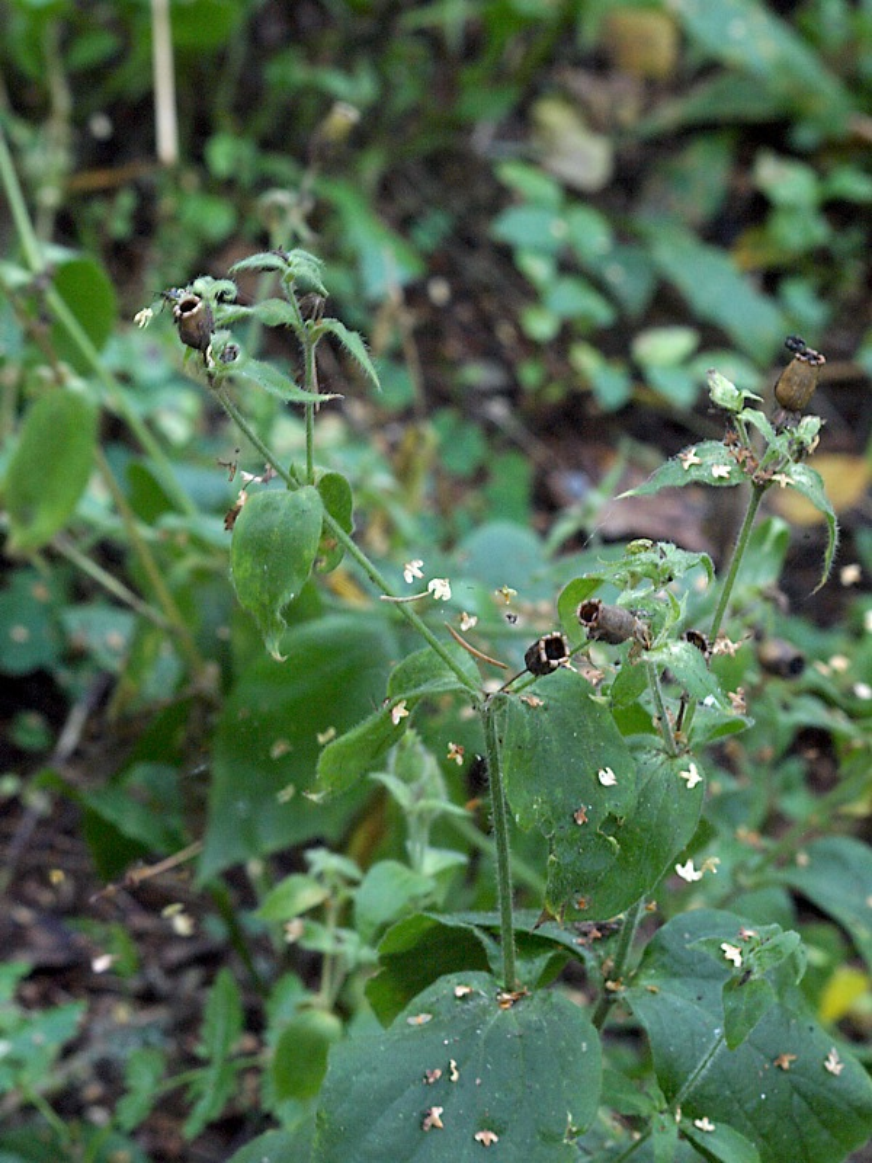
**Question:** Range to pixel 333,714?
**Answer:** 49.2 centimeters

**Question:** Find the distance between the dried seed pod @ 612,624 and the camera.
**Answer:** 31.8 centimeters

**Question:** How do pixel 451,733 and the dark seed capsule @ 798,375 compare, which is closer to the camera?
**Answer:** The dark seed capsule @ 798,375

**Question:** Say how far the hairy stem @ 502,842 is from the plant stem @ 346,542.
**Answer:** 6.1 centimeters

**Question:** need distance the dark seed capsule @ 798,375 to the dried seed pod @ 612,624
**Answer:** 5.4 centimeters

**Question:** Find the distance between the plant stem @ 346,542 and the camera.
**Answer:** 33.1 centimeters

**Question:** What distance separates the hairy stem @ 502,842 from the camera?
**Answer:** 34.8 centimeters

